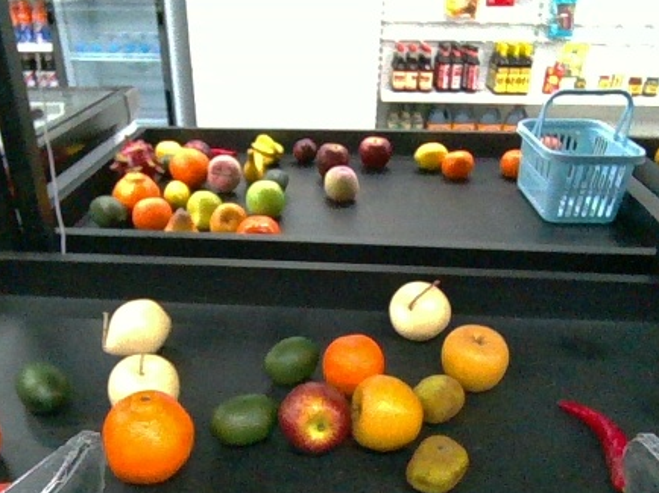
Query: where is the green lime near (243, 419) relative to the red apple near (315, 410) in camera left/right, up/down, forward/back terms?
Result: 3.2 inches left / 0.5 inches down / 0.3 inches forward
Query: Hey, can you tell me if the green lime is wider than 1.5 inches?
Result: yes
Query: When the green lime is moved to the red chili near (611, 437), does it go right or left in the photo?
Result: right
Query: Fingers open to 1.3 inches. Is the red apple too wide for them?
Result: yes
